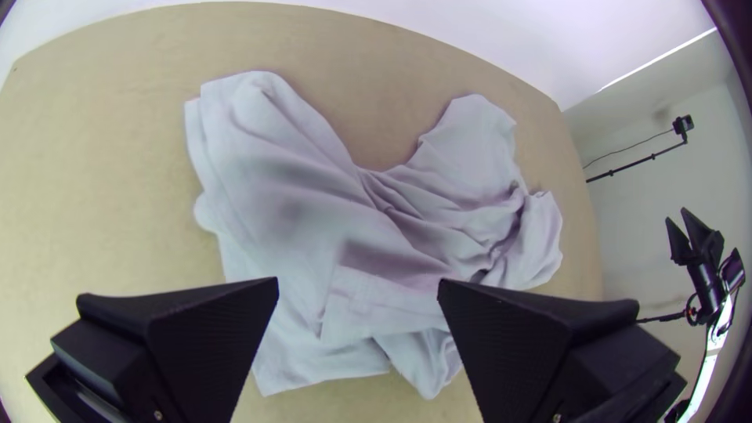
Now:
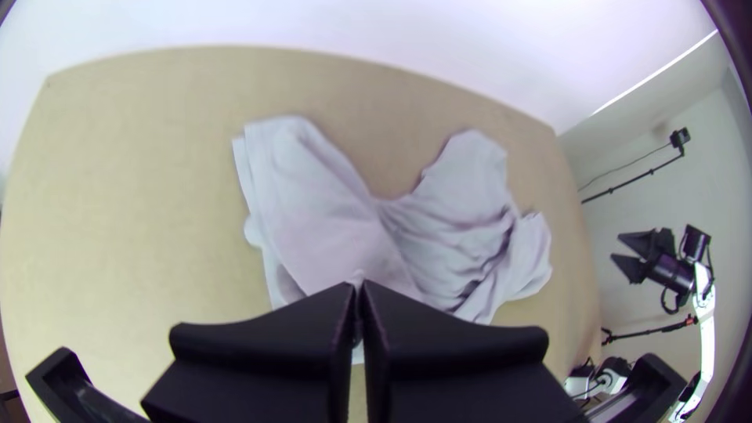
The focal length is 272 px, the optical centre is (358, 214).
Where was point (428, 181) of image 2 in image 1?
[426, 149]
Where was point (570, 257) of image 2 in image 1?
[578, 240]
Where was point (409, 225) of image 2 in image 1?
[402, 201]
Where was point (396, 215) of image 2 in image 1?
[387, 189]
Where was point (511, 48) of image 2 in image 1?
[516, 11]
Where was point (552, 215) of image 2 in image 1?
[560, 195]
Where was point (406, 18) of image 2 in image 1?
out of view
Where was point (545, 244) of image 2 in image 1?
[557, 227]
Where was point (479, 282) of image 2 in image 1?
[487, 271]
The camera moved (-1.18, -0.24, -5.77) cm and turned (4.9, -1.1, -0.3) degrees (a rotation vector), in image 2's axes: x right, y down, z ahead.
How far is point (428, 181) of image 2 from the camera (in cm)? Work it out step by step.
Same point in image 1: (426, 149)
Lens distortion: small
With the camera's turn undone = (426, 149) rotated by (-4.9, 1.1, 0.3) degrees = (431, 173)
Parallax in y = 173 - 181 = -8 px, too small to triangulate
Estimated depth: about 32.9 cm
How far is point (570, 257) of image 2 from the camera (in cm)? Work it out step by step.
Same point in image 1: (578, 240)
Lens distortion: too large to triangulate
Estimated depth: about 48.3 cm
